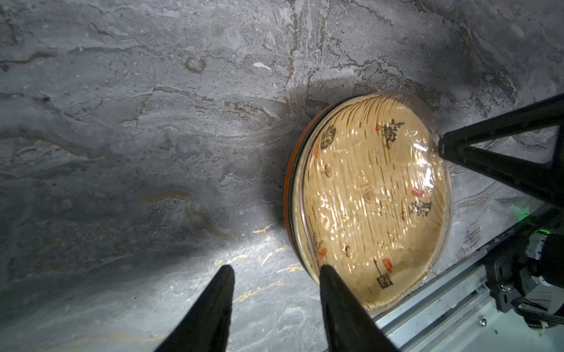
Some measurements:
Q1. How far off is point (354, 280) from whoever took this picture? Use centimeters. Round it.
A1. 15

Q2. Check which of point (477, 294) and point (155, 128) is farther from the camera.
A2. point (477, 294)

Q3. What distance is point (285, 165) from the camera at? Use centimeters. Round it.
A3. 17

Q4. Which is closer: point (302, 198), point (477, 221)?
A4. point (302, 198)

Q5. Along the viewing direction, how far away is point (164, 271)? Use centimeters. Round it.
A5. 14

